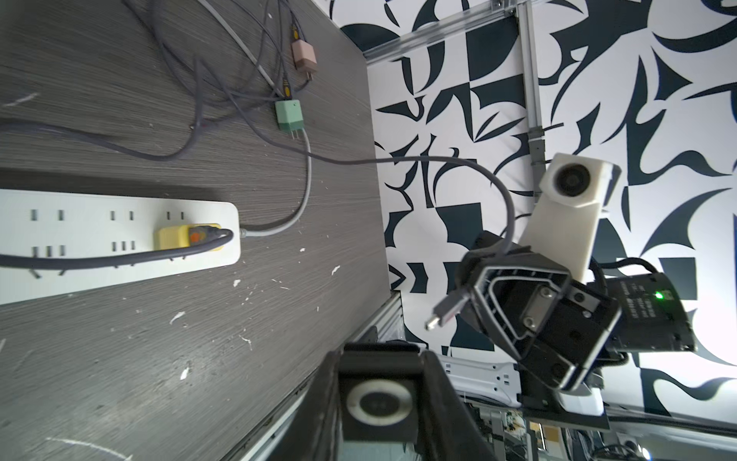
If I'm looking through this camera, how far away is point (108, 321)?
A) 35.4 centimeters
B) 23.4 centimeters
B) 23.4 centimeters
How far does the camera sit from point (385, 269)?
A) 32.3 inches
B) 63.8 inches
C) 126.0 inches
A) 32.3 inches
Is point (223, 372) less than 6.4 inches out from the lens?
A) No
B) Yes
A) No
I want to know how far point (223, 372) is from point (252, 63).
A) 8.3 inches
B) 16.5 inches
B) 16.5 inches
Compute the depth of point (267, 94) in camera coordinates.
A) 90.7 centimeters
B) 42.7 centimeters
B) 42.7 centimeters
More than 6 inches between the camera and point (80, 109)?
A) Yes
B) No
A) Yes
